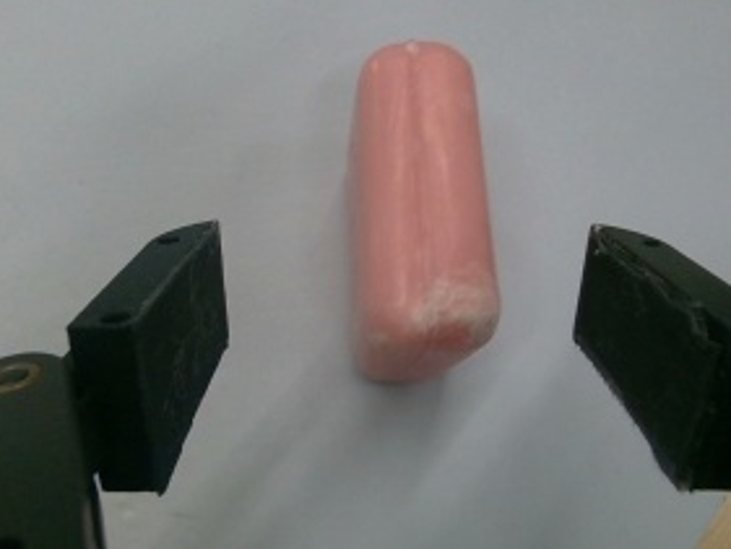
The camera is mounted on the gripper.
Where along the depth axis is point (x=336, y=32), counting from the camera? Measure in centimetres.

About 20.6 centimetres

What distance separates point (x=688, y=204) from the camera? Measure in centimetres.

About 19.3 centimetres

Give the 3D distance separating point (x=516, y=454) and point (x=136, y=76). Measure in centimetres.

About 17.3 centimetres

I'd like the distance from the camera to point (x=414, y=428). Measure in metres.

About 0.160 metres

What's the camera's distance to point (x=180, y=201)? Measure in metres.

About 0.178 metres

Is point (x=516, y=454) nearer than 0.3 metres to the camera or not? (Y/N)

Y

